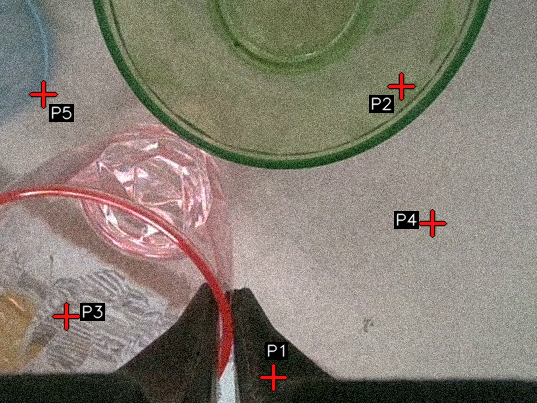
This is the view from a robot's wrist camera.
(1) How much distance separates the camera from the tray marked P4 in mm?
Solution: Around 219 millimeters.
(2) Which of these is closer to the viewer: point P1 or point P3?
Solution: Should be point P1.
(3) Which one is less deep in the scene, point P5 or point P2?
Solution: Point P2 sits closer.
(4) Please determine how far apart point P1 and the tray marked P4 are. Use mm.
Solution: Roughly 157 millimeters in a straight line.
